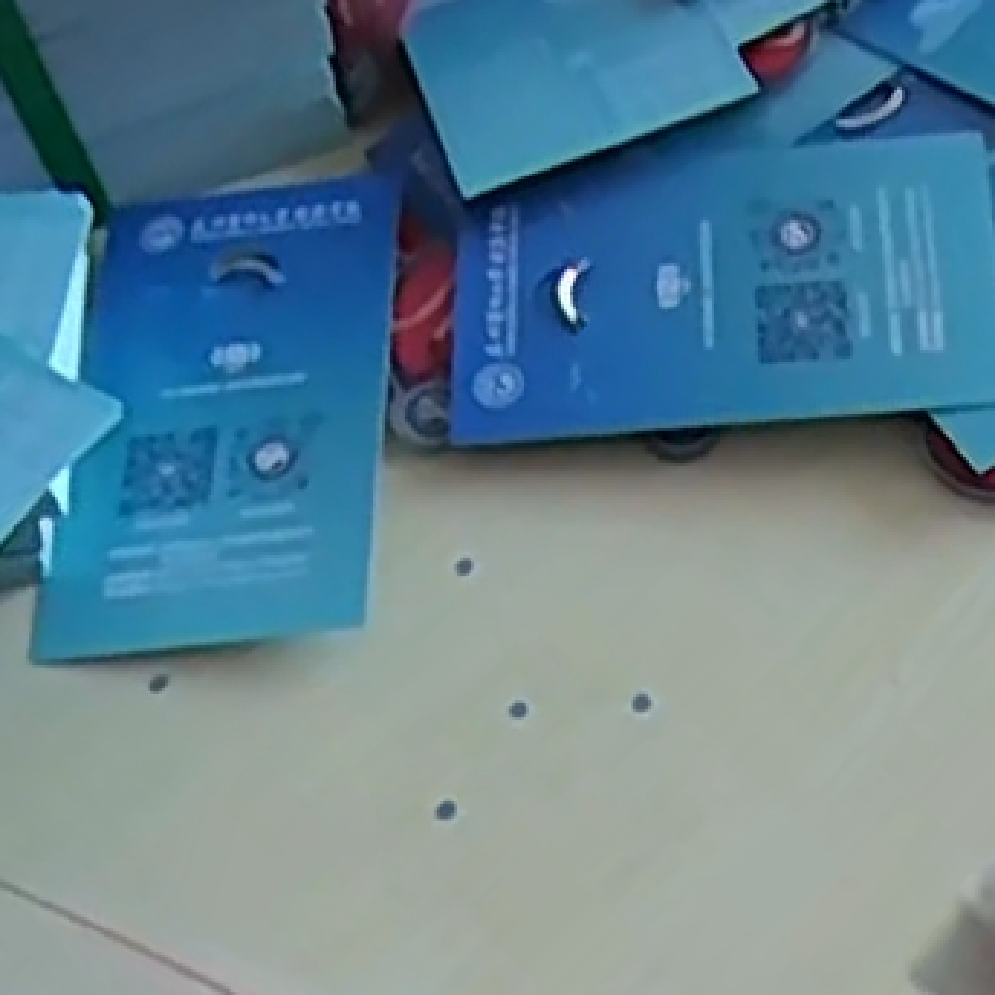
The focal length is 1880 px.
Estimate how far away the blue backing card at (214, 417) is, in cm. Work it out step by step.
Opposite edges: (236, 192), (192, 648)
True size: about 11.4 cm
Size in the image = sqrt((236 - 192)^2 + (648 - 192)^2) = 458 px
Distance from the camera = focal length * true size / size in the image = 1880 * 11.4 / 458 = 46.8 cm
